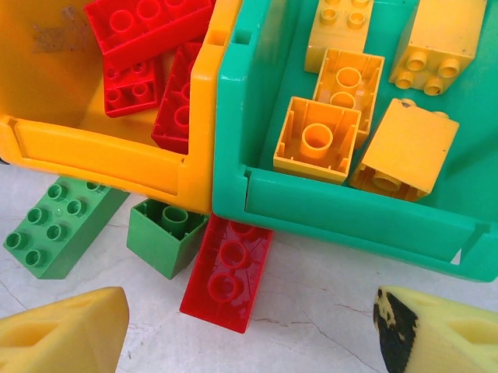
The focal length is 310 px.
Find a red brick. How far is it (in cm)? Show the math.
Pixel: (228, 272)
Endpoints: (195, 262), (259, 283)
Apparent size = √((259 - 195)² + (283 - 262)²) = 67 px
Actual size ≈ 3.1 cm
Distance = focal length × actual size / apparent size = 310 × 3.1 / 67 = 14.3 cm
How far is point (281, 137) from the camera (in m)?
0.132
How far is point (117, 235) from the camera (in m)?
0.178
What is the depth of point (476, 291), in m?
0.148
